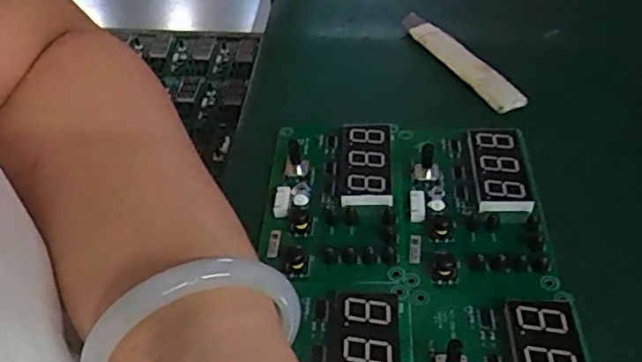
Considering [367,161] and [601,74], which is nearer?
[367,161]

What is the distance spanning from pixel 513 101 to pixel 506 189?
0.094 metres

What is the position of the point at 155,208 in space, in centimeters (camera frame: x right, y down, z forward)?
(-5.7, 1.0, 20.3)

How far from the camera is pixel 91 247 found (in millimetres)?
194

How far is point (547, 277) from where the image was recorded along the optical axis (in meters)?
0.286

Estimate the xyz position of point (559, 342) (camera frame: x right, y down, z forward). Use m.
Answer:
(0.103, 0.069, 0.252)

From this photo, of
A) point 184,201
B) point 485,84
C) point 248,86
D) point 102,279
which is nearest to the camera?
point 102,279

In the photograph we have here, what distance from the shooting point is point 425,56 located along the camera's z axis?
17.70 inches

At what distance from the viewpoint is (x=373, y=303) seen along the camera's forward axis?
0.267 m

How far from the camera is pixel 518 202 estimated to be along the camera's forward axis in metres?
0.313

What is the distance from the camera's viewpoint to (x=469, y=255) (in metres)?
0.299

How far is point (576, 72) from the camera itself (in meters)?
0.443

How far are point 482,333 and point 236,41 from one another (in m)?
0.932

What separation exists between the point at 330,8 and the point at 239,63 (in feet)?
1.944

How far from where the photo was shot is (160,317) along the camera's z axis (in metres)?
0.161

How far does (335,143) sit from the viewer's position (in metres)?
0.361

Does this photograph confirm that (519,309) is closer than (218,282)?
No

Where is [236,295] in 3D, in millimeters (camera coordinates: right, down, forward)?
(-23, 32, 162)

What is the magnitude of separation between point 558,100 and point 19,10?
380mm

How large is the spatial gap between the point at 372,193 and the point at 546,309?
0.347ft

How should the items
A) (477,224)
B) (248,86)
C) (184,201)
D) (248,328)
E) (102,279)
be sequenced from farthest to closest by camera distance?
(248,86) → (477,224) → (184,201) → (102,279) → (248,328)

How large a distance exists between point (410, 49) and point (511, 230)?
0.201 metres

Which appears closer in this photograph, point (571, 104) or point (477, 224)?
point (477, 224)
